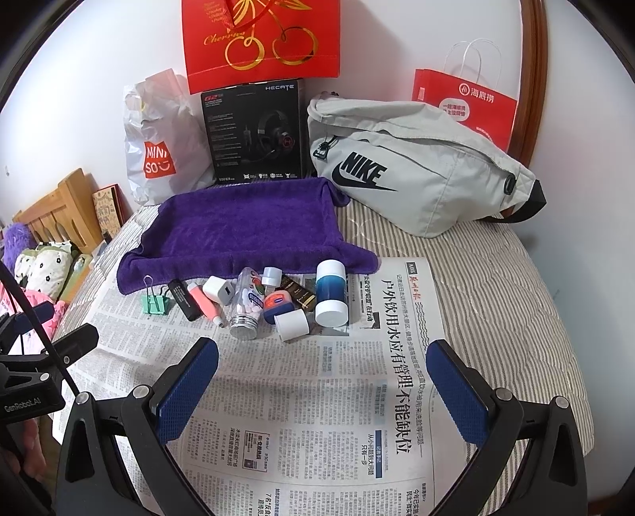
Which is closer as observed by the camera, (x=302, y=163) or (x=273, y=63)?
(x=273, y=63)

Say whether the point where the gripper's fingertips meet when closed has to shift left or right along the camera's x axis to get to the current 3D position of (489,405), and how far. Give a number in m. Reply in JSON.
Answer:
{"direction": "right", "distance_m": 0.052}

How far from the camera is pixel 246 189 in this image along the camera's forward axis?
446mm

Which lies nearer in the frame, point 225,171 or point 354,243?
point 354,243

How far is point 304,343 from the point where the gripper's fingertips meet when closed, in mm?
139

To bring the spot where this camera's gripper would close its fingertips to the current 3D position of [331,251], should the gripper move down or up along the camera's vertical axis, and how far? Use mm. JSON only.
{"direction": "up", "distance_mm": 60}

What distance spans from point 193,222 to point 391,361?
412 millimetres

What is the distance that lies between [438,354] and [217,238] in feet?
1.240

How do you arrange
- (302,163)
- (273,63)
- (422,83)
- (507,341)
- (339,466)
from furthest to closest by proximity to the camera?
(302,163), (422,83), (273,63), (507,341), (339,466)

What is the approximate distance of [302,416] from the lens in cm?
19.5

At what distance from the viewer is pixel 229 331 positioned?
24.5 centimetres

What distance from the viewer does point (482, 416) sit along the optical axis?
0.054 meters

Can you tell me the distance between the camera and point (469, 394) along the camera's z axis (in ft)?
0.212

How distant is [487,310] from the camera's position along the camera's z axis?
0.915 feet

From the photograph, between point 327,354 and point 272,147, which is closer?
point 327,354

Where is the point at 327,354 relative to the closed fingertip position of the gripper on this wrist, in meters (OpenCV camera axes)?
(0.004, 0.053, 0.120)

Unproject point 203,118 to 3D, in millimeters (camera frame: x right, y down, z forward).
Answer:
(-274, -348, 431)

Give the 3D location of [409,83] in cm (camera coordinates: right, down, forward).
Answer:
(19.6, -42.3, 40.5)

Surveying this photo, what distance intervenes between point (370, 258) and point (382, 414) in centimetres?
19.4

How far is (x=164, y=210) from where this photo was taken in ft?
1.330

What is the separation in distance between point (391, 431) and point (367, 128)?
45.9 centimetres

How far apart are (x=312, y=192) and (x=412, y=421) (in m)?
0.405

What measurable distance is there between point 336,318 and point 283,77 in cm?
43.0

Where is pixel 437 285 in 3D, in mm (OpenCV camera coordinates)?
(160, 21, 312)

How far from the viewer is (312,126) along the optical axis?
41.8 cm

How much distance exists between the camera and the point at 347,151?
1.328 ft

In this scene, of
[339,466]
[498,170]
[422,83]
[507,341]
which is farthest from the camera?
[422,83]
